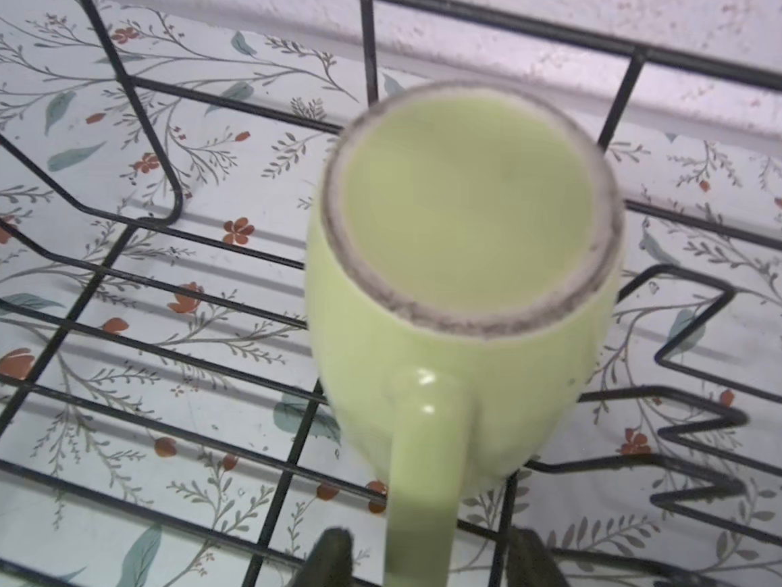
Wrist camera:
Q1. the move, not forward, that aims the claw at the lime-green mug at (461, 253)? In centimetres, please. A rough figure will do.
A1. You'd go 0 cm right and 6 cm up.

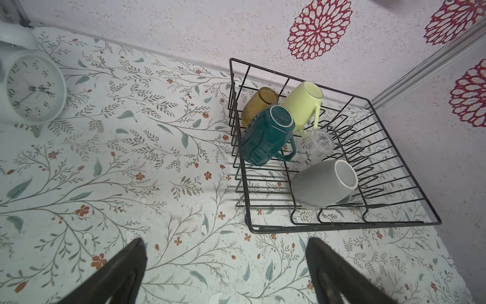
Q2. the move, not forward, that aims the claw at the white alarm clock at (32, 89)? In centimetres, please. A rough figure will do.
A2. You'd go 30 cm left and 5 cm up.

